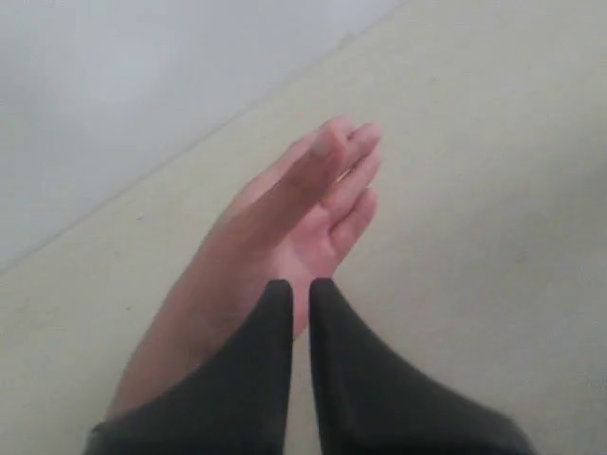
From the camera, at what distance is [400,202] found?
15.18 inches

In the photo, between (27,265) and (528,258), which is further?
(27,265)

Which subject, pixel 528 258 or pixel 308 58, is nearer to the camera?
pixel 528 258

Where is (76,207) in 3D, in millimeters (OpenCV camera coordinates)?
(-226, 1, 471)

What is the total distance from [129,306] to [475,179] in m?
0.311

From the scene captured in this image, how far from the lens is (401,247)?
1.184 ft

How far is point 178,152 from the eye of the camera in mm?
489

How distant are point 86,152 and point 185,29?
145 mm

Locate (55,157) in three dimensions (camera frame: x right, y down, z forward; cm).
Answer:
(-22.1, -4.4, 42.3)

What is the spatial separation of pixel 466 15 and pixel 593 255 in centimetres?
30.0

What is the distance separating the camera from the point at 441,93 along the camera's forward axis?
444 mm

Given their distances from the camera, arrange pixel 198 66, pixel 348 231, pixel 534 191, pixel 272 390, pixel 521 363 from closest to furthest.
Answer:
pixel 272 390
pixel 348 231
pixel 521 363
pixel 534 191
pixel 198 66

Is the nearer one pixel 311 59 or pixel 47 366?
pixel 47 366

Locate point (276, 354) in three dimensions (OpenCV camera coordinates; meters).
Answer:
(-0.004, 0.025, 0.080)

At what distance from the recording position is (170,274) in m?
0.414

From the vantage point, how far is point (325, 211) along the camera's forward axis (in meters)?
0.229

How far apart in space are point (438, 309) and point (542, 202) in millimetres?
114

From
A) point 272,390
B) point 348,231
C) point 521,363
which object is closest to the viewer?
point 272,390

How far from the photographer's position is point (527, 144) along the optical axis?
38.2 cm

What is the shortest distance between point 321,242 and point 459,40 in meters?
0.348

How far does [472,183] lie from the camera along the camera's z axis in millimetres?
376

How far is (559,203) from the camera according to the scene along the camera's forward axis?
0.345m

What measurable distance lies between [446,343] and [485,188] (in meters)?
0.130
